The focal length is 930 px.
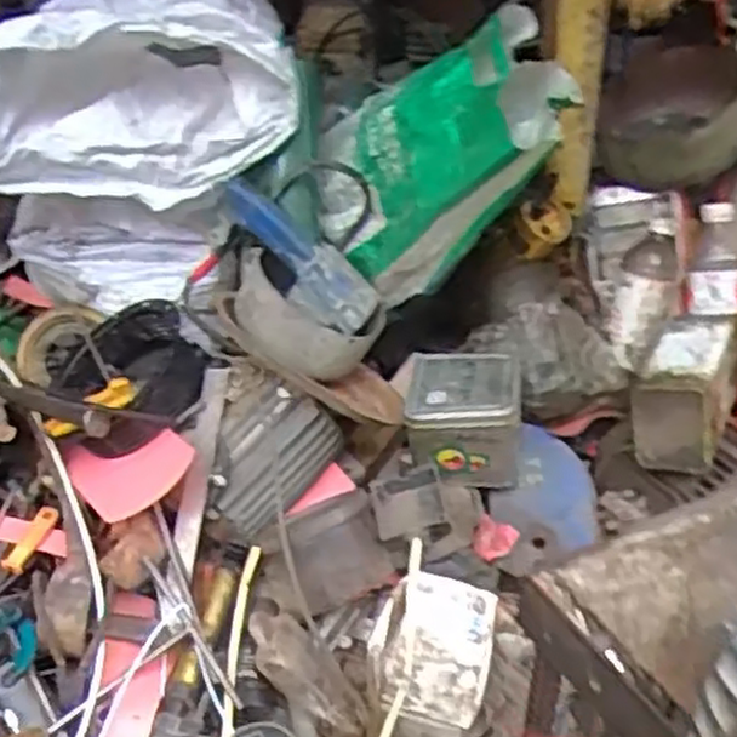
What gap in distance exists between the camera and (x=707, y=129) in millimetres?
1082

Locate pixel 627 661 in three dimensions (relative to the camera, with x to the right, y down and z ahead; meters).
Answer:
(0.140, 0.159, 0.507)

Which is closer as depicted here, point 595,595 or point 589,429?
point 595,595

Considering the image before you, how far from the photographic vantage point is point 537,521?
3.586 feet

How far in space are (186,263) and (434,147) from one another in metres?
0.357

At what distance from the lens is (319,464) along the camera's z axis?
109.5 centimetres

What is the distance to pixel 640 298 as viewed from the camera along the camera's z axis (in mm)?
1131

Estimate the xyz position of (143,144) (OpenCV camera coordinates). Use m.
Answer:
(-0.261, -0.258, 1.085)

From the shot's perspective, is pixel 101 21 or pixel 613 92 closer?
pixel 101 21

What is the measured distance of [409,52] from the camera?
2172mm

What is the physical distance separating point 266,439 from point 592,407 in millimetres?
388

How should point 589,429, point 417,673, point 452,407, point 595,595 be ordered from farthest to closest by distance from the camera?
point 589,429 → point 452,407 → point 417,673 → point 595,595

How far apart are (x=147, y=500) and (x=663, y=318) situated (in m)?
0.641

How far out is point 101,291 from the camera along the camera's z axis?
1.184 meters

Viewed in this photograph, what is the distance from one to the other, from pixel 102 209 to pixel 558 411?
60.3 centimetres

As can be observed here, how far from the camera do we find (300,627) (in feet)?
3.169

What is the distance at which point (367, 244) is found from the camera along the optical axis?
111.9 centimetres

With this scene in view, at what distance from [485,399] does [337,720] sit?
0.372 metres

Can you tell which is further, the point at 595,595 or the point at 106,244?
the point at 106,244

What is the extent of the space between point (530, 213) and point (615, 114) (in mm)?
183

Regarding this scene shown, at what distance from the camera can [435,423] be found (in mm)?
1019

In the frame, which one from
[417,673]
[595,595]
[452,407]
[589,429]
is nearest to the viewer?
[595,595]

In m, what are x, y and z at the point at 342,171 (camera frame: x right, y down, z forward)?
(-0.031, -0.226, 1.098)
